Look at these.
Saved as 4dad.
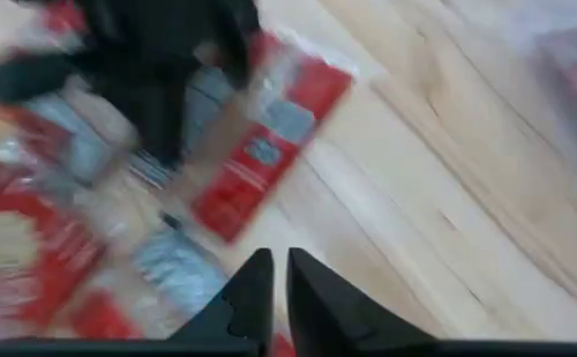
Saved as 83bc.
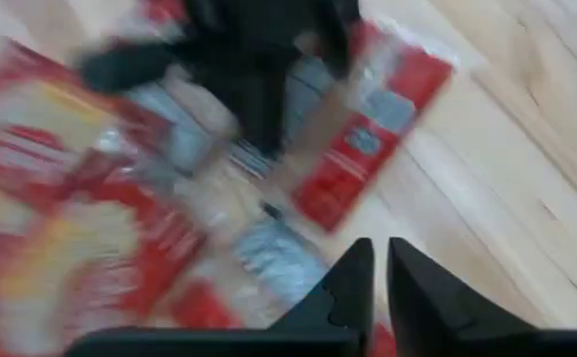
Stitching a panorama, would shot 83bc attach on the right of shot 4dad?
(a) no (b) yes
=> a
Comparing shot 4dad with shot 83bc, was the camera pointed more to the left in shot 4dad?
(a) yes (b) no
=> b
